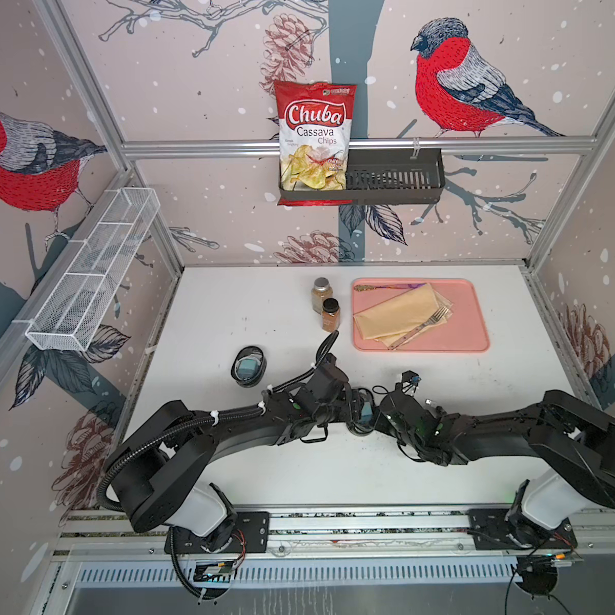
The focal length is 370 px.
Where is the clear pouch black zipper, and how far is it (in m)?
(248, 366), 0.962 m
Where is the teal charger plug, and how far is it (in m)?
(247, 368), 0.957 m
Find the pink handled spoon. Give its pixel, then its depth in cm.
(364, 288), 116.2 cm
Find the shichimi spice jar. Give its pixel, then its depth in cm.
(322, 291), 103.8 cm
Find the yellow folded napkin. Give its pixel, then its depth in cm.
(391, 314), 109.2 cm
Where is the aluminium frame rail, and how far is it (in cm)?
(130, 147), 93.9 cm
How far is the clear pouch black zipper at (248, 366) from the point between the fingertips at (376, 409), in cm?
34.2
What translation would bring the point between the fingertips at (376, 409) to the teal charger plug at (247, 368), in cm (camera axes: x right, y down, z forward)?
-32.7, -9.0, 4.9
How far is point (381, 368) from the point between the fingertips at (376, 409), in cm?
11.5
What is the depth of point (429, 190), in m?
0.94
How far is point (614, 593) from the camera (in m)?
0.68
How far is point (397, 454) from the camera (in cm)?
84.7
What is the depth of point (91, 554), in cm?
72.9
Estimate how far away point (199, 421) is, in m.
0.49
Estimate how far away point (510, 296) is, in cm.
115.1
